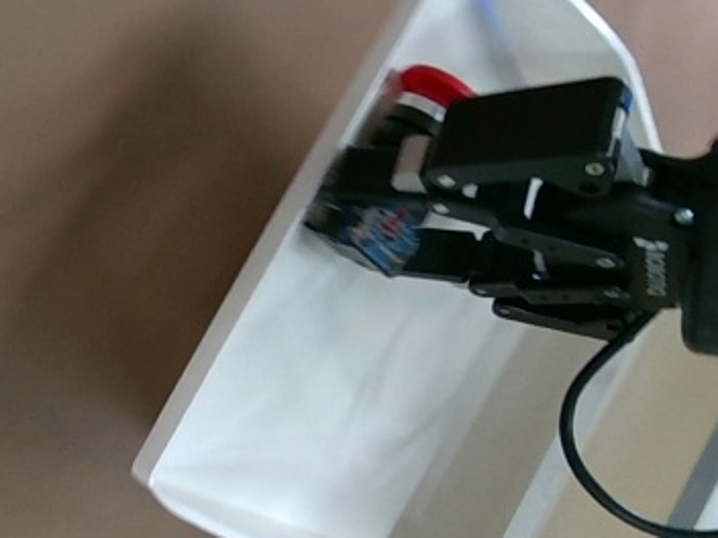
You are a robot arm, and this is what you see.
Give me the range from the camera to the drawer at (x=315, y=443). Its depth is about 394 mm.
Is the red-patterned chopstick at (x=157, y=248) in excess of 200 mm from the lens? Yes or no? I can't answer that: there isn't a red-patterned chopstick in the photo.
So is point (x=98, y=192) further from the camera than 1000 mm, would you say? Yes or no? No.
